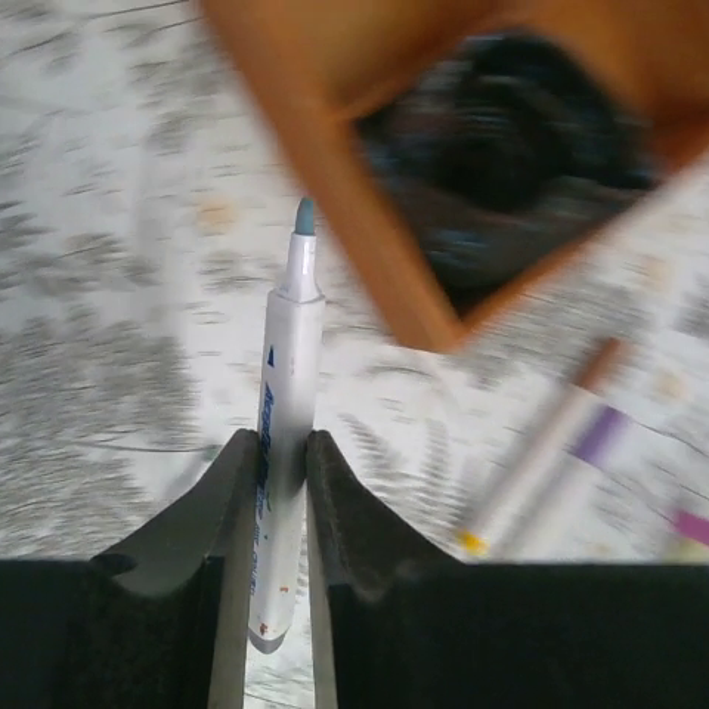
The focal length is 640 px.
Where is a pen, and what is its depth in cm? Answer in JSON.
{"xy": [296, 299], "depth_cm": 12.9}
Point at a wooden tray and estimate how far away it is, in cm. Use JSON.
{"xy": [330, 55], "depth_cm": 25.1}
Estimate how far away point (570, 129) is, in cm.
22.4
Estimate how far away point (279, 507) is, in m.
0.15
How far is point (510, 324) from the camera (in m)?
0.29
